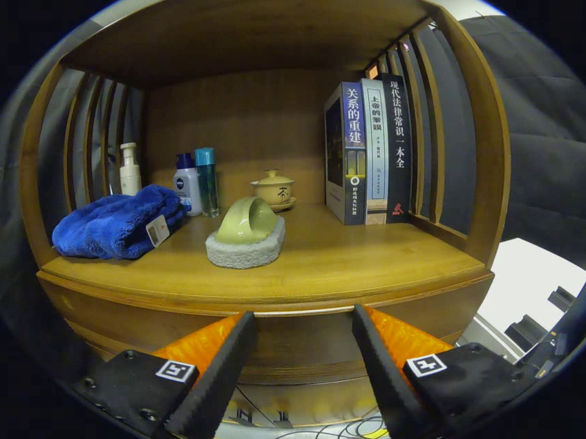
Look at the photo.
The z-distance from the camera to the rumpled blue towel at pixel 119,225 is 8 inches.
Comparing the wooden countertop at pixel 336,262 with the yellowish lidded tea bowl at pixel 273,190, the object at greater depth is the yellowish lidded tea bowl.
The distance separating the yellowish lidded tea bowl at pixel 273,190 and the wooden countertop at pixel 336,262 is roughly 9 inches.
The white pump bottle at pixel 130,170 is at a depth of 14 inches.
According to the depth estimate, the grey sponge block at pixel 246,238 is 9 inches from the camera.
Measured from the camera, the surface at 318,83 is 17 inches away.
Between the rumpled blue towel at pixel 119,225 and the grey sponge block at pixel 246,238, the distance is 6 inches.
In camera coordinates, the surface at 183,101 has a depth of 17 inches.
